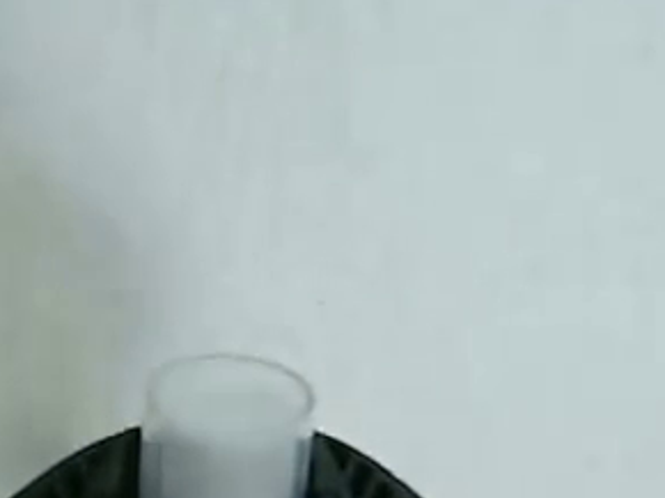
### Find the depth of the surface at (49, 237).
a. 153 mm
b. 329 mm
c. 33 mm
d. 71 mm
a. 153 mm

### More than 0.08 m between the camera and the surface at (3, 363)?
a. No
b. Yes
b. Yes

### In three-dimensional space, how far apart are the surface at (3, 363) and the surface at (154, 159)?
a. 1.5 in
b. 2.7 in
a. 1.5 in

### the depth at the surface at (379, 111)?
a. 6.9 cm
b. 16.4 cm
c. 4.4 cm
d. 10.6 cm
b. 16.4 cm

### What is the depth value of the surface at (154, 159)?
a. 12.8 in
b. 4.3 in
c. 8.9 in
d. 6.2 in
d. 6.2 in

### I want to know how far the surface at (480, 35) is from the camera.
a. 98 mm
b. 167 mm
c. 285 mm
b. 167 mm

